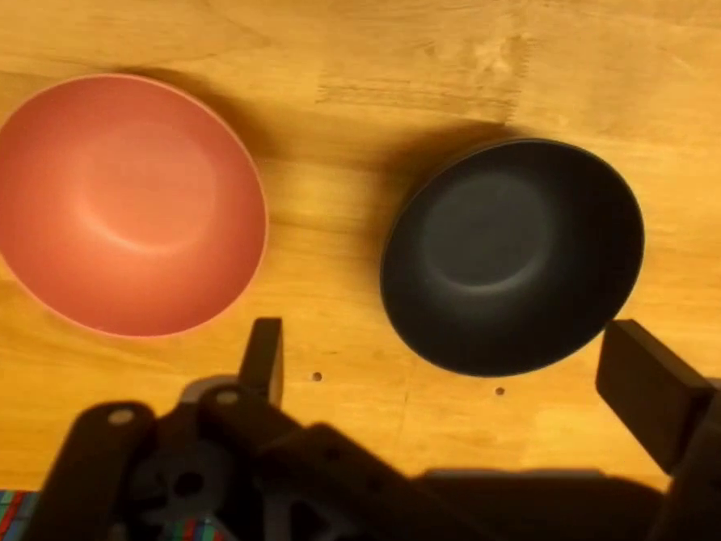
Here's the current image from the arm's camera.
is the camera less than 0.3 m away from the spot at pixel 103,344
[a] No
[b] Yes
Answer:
a
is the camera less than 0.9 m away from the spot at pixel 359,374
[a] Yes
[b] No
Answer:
a
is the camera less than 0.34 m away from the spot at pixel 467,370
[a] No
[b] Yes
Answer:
a
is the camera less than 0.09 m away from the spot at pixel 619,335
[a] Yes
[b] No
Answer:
b
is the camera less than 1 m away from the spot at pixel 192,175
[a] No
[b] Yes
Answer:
b
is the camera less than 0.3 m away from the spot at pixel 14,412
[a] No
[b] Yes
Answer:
a
